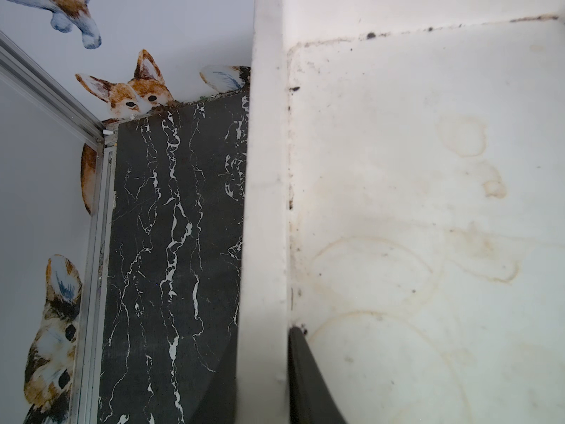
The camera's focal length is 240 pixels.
The spot at [64, 146] is less than 0.6 m from camera, true?
[1] No
[2] Yes
2

Which is closer to the camera if you compare the spot at [235, 51] and the spot at [134, 20]?
[1] the spot at [235, 51]
[2] the spot at [134, 20]
2

Depth reading at the spot at [127, 102]?
[1] 0.669 m
[2] 0.452 m
2

Let me know the depth of the spot at [193, 30].
[1] 0.366 m
[2] 0.191 m
1

Estimate the real-world distance between the spot at [394, 42] and the spot at [235, 51].
[1] 0.361 m
[2] 0.861 m
[3] 0.558 m
1

Along the viewing direction, how far away is the spot at [394, 42]?
[1] 0.136 m
[2] 0.067 m
1

What depth would a depth sensor at the camera report for the spot at [123, 308]?
[1] 0.737 m
[2] 0.347 m
[3] 1.567 m
2

